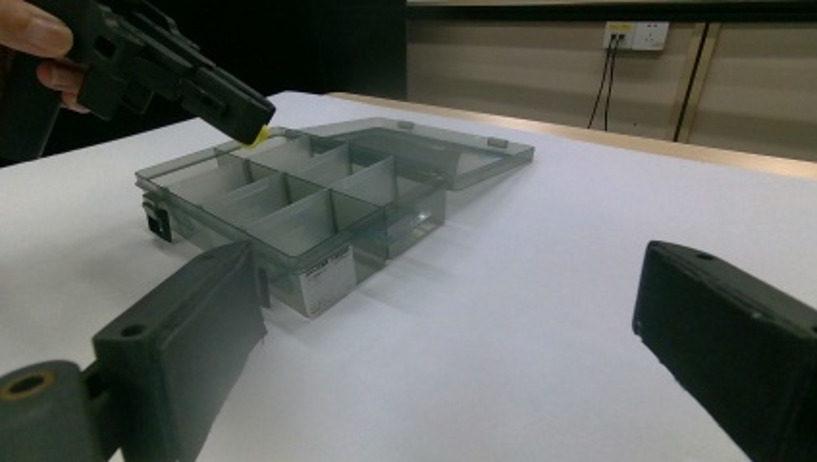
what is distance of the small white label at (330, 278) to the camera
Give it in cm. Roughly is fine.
~22 cm
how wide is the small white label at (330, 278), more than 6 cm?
no
